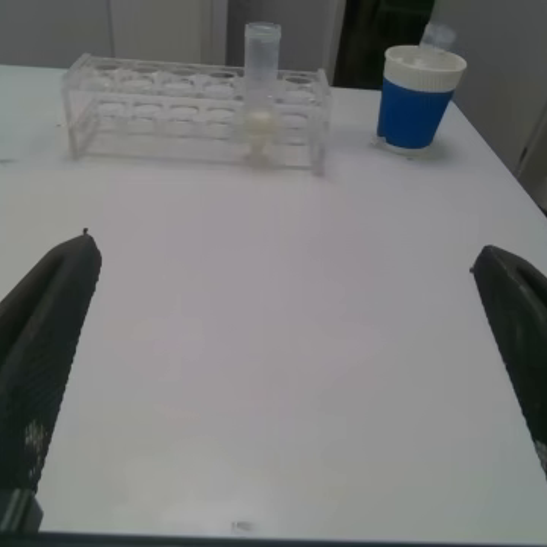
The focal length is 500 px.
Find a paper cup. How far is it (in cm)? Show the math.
Location: (420, 82)
Endpoints: (416, 149), (426, 51)
Size in the image = sqrt((426 - 416)**2 + (149 - 51)**2) = 99 px
True size ~ 9.5 cm
Distance = focal length * true size / size in the image = 500 * 9.5 / 99 = 48.0 cm
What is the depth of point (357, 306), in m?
0.33
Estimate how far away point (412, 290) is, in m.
0.35
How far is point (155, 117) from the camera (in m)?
0.48
